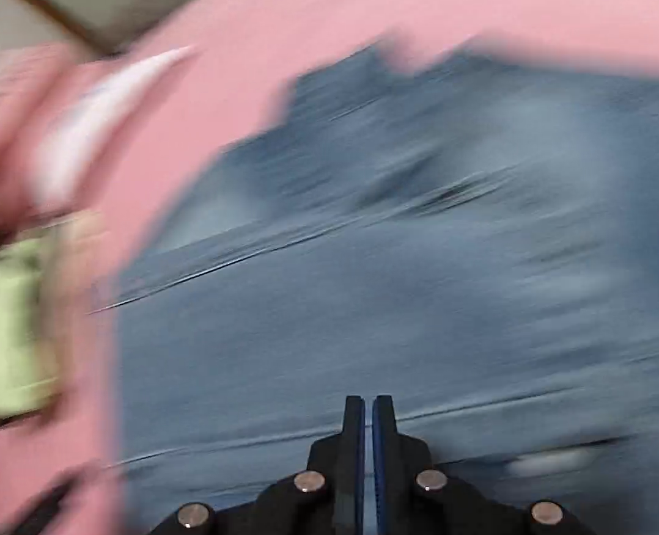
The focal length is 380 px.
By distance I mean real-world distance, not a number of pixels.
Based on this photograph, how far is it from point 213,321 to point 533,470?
0.759 ft

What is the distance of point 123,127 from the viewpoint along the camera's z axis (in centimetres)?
62.1

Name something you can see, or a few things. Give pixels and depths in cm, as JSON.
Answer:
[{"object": "jacket", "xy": [457, 285], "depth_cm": 19.1}]

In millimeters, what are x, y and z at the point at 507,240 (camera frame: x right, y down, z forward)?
(94, -16, 185)

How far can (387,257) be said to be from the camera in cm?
22.0

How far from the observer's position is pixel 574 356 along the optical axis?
144mm

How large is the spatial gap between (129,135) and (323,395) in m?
0.67

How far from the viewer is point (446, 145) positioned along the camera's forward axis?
0.23 m

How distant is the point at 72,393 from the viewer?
361 mm

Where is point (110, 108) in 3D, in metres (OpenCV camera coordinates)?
(-0.446, -0.331, 0.621)

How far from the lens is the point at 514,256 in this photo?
18.0 centimetres

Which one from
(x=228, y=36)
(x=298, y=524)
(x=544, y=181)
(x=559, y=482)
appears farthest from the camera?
(x=228, y=36)

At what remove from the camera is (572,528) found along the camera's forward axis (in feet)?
0.16

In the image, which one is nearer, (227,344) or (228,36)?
(227,344)

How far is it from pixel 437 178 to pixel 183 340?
22.2cm

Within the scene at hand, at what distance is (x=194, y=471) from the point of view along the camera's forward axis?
0.23m

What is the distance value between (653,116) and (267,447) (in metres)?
0.32

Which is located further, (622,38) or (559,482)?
(622,38)
